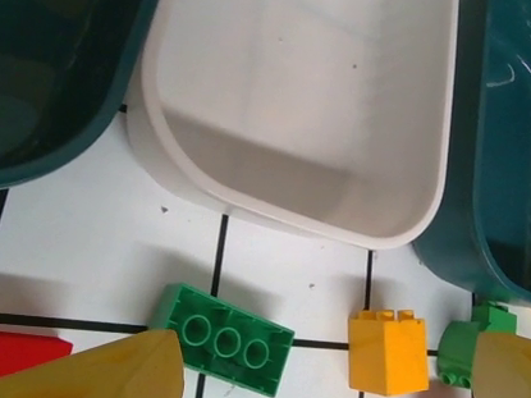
Query: Suppose something hits the yellow brick at (387, 350) on the side next to the green brick at (223, 338). Does the yellow brick at (387, 350) move right or left in the image?
A) left
B) right
Result: B
Query: If only the right half of the picture were blacked out, would the yellow brick at (387, 350) be mostly blacked out too?
A) no
B) yes
Result: B
